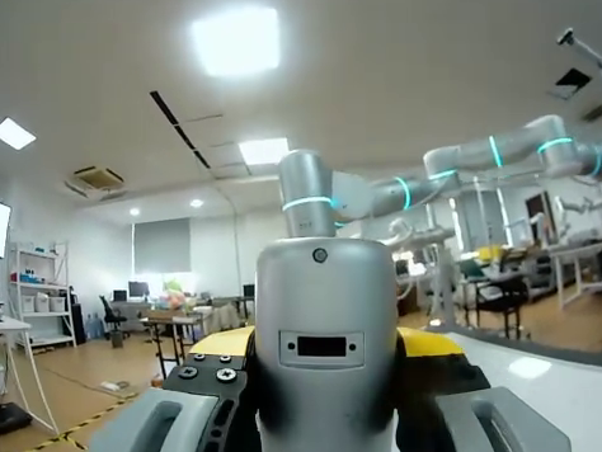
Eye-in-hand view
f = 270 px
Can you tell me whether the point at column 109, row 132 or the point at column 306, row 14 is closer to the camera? the point at column 306, row 14
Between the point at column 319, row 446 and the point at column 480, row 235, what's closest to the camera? the point at column 319, row 446
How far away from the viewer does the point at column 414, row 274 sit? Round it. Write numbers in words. fourteen feet
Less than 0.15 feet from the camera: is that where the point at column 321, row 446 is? no
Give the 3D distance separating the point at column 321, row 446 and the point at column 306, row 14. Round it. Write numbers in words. seven feet
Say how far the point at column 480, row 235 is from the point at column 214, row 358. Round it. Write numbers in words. seventeen feet
